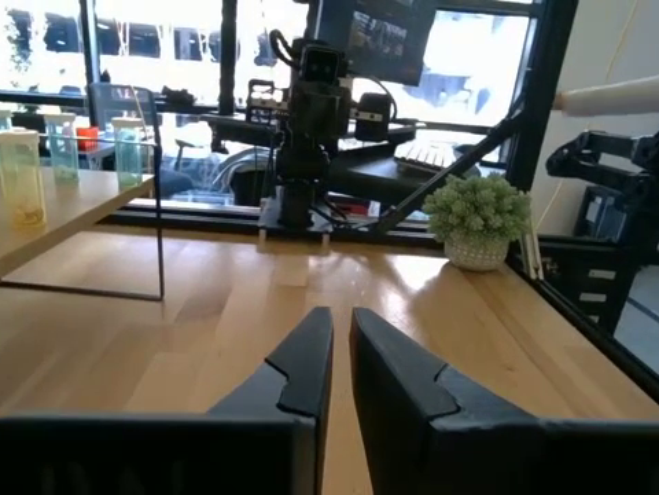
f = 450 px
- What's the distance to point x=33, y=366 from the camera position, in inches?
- approximately 14.6 in
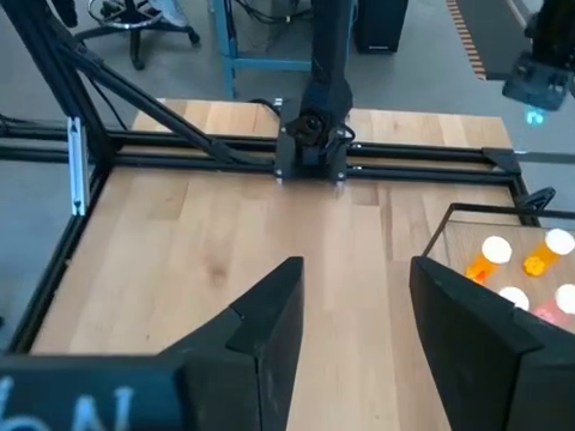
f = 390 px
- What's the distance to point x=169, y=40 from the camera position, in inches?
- approximately 96.6 in
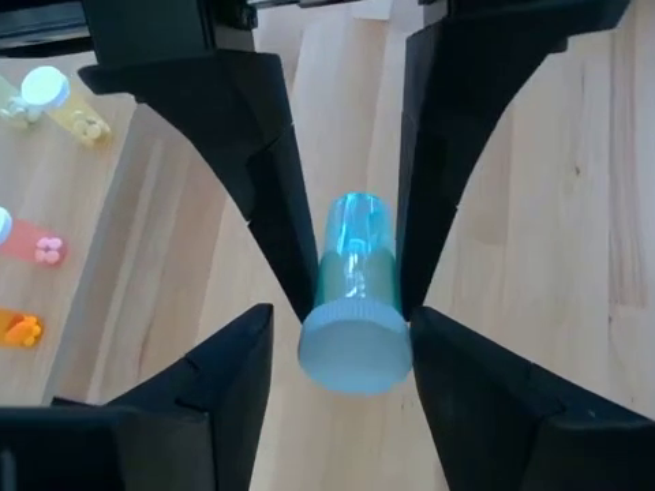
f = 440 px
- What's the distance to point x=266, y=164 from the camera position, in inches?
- approximately 3.9 in
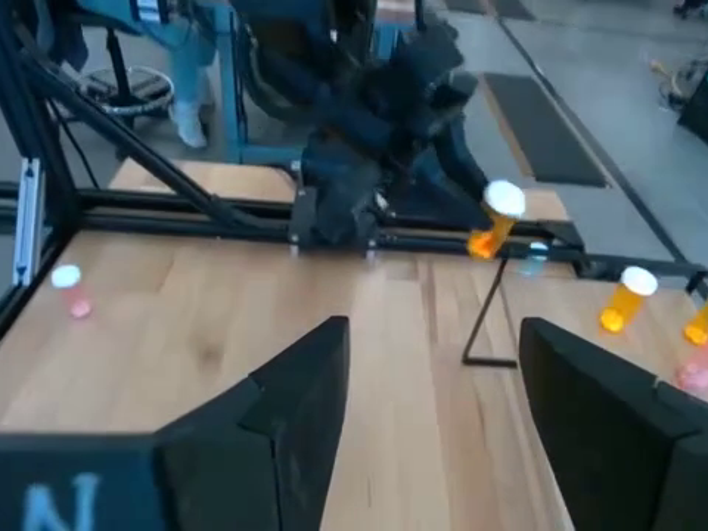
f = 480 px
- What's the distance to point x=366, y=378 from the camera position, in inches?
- approximately 21.2 in
